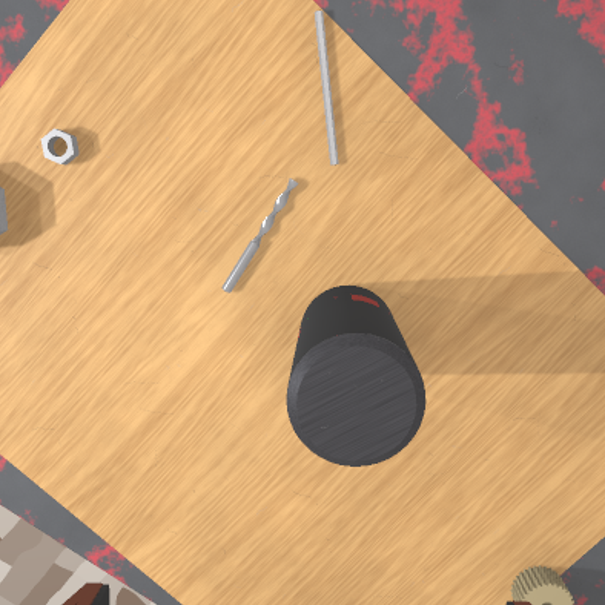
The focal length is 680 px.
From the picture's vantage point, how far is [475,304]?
378 mm

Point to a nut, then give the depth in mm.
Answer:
(49, 146), 368 mm

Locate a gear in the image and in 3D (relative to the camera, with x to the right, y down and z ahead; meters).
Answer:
(544, 595), at (0.141, 0.171, 0.385)

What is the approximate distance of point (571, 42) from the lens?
0.35 meters

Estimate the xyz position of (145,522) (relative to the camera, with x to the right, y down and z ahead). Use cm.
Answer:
(-9.6, 13.4, 40.9)

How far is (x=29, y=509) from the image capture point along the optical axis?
411 millimetres

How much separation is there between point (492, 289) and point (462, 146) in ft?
0.26

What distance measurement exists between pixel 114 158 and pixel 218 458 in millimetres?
180

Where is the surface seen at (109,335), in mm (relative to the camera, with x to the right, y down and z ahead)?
(-110, 19, 390)

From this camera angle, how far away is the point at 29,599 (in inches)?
54.95

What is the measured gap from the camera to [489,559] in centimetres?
40.4

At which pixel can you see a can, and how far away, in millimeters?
[353,380], 250 millimeters

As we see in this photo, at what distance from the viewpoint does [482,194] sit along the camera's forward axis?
1.208 feet

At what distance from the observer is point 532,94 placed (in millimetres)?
359

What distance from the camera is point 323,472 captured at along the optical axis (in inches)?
15.70

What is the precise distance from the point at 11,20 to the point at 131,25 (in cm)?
6.3
